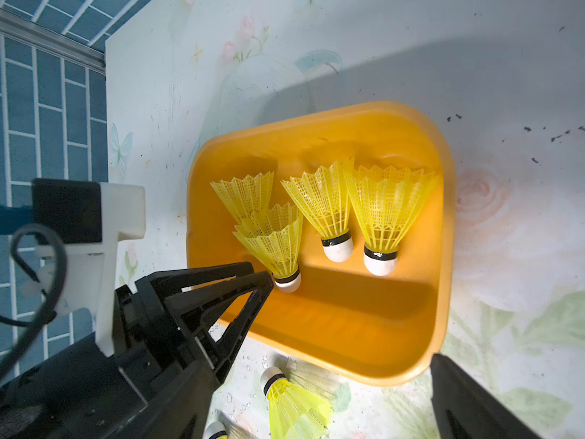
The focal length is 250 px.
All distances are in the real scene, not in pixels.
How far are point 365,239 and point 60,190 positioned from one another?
0.602 ft

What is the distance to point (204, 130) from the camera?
0.37 meters

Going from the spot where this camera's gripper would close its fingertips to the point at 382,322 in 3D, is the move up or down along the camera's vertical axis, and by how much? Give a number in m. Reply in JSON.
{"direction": "down", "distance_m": 0.029}

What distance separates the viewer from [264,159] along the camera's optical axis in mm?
263

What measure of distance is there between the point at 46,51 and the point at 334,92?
0.69 meters

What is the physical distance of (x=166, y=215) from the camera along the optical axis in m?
0.43

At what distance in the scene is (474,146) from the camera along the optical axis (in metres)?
0.17

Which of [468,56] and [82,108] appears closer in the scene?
[468,56]

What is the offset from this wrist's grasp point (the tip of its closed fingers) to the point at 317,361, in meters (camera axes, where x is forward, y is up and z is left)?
(0.082, -0.043, -0.010)

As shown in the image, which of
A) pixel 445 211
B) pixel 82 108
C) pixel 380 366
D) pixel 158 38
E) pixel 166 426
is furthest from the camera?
pixel 82 108

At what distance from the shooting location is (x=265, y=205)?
0.878 feet

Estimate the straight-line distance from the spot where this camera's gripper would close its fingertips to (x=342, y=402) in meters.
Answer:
0.19

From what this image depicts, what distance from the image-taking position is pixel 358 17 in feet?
0.74

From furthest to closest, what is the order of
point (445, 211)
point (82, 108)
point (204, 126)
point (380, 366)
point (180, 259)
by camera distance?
point (82, 108)
point (180, 259)
point (204, 126)
point (380, 366)
point (445, 211)

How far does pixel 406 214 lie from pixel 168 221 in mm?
390

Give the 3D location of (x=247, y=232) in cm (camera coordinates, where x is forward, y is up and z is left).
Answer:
(25.3, -1.3, 4.3)

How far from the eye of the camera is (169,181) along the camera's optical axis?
428mm

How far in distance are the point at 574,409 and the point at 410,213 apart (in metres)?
0.15

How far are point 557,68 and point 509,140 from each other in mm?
45

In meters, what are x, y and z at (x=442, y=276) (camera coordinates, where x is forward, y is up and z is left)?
(0.125, -0.029, -0.081)

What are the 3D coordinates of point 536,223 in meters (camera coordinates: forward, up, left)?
(0.148, -0.002, -0.160)

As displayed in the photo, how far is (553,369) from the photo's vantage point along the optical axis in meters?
0.14

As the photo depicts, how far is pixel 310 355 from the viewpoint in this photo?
0.18 metres

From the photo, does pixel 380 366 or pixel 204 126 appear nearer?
pixel 380 366

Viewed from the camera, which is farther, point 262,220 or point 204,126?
point 204,126

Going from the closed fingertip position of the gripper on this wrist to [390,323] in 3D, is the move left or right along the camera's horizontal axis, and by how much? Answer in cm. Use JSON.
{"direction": "right", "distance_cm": 7.4}

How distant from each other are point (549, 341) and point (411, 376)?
98 mm
